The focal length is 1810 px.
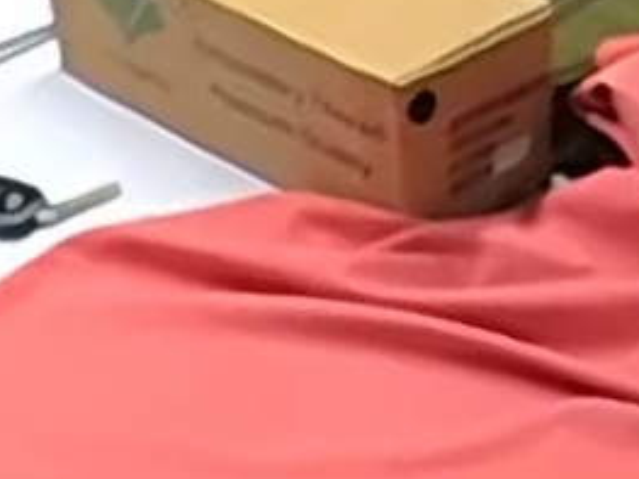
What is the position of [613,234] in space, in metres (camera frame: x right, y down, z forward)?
(0.162, -0.003, 0.990)

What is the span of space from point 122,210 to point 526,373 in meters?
0.30

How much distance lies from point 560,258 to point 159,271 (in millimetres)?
222

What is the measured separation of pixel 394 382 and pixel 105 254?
0.645 ft

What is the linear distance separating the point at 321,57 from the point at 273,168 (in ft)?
0.36

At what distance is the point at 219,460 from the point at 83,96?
0.39m

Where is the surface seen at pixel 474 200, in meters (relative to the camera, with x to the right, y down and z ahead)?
(0.090, -0.022, 1.040)

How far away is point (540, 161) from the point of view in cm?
104.6

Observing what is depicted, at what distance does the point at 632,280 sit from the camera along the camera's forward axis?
0.96 m

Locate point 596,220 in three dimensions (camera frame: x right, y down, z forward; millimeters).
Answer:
(154, -11, 1001)

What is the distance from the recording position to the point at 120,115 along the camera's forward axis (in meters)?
1.19

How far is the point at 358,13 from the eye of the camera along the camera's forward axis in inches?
40.47

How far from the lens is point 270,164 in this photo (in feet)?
3.59

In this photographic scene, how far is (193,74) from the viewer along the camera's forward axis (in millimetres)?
1121

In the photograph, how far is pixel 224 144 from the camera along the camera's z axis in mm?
1123

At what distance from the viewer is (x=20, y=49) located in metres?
1.24

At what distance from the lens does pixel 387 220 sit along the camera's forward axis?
3.302ft

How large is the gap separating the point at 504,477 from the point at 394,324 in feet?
0.38
